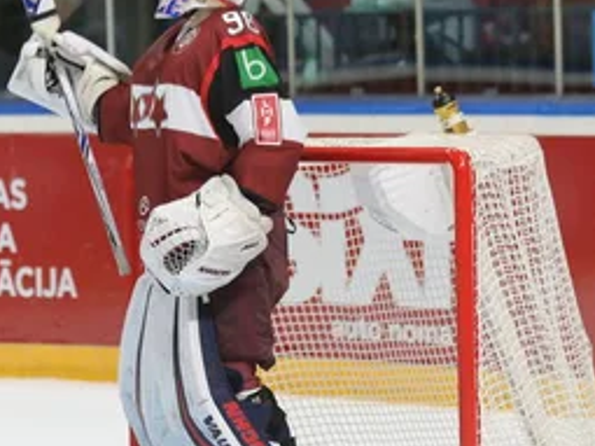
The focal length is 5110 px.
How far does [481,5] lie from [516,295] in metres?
5.00

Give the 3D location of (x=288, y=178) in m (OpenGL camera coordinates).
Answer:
(-0.02, 0.09, -10.55)

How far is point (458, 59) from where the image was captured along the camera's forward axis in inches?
645

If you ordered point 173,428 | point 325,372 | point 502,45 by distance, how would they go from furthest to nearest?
point 502,45 > point 325,372 > point 173,428

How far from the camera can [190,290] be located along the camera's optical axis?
10535mm

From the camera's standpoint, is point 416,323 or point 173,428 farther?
point 416,323

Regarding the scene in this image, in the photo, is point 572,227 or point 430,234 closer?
point 430,234

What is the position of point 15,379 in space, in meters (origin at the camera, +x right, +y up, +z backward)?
(-0.98, -0.54, -17.69)

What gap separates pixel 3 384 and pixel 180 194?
6837 mm

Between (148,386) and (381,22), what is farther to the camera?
(381,22)

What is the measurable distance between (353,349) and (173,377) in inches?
117

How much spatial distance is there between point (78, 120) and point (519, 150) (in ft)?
3.23

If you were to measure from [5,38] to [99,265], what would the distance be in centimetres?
124

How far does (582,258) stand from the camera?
15.5 m

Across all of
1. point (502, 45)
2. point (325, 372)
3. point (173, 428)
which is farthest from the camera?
point (502, 45)

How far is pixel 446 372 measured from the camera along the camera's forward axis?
1293cm

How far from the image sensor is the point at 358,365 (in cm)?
1340

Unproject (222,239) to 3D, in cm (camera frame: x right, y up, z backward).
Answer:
(-15, -3, -1036)

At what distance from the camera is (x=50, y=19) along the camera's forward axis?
37.2ft

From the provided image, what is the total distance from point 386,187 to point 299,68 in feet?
17.4

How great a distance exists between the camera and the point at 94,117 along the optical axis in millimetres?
11389

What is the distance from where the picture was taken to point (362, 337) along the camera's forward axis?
540 inches

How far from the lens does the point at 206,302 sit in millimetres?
10750
